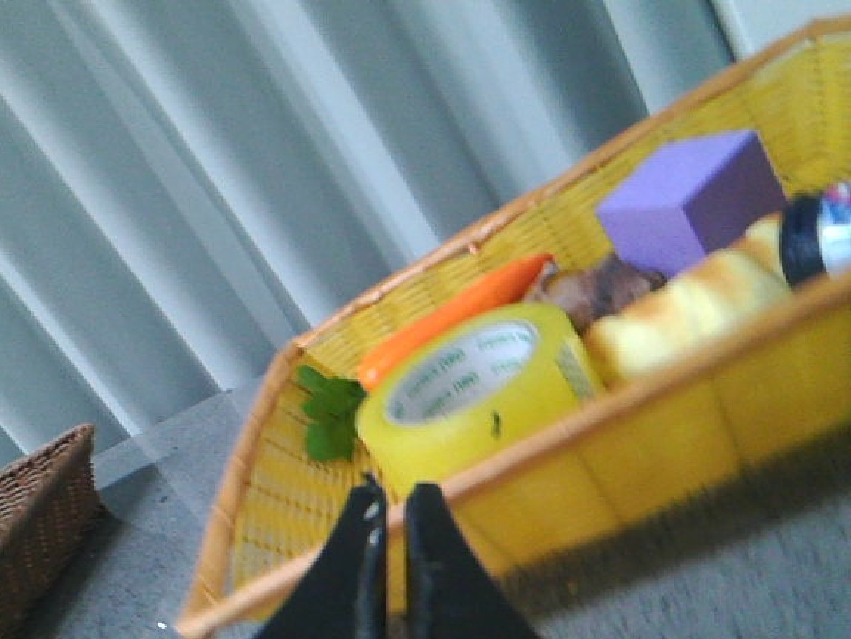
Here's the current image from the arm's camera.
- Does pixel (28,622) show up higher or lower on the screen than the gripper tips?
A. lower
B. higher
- A
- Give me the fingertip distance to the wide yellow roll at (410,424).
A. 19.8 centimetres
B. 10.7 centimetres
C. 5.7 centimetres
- A
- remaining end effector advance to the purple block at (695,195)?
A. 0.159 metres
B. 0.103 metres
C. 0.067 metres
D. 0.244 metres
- D
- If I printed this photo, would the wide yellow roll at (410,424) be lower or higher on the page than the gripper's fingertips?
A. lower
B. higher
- B
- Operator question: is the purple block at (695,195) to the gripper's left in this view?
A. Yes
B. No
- B
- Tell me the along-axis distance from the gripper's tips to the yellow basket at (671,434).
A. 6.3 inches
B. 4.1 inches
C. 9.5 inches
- B
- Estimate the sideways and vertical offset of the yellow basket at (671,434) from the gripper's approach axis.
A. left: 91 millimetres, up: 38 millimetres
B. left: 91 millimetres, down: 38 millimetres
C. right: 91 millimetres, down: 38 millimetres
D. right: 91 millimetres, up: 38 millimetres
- C
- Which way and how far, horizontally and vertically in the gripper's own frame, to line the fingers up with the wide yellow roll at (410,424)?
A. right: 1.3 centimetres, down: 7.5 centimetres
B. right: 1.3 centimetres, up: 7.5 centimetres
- A
